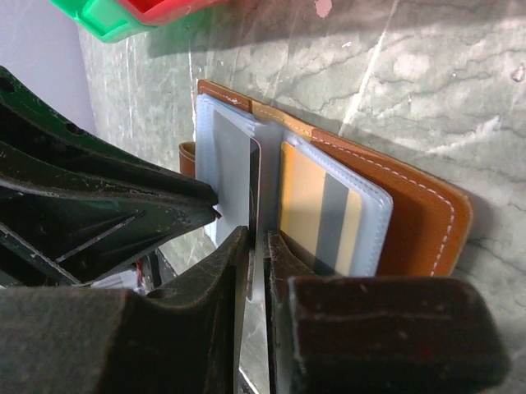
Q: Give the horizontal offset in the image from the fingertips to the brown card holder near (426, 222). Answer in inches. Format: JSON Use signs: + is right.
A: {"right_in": 1.8}
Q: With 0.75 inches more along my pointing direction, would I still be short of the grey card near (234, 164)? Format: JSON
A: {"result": true}
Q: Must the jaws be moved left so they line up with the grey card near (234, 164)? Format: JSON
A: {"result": true}
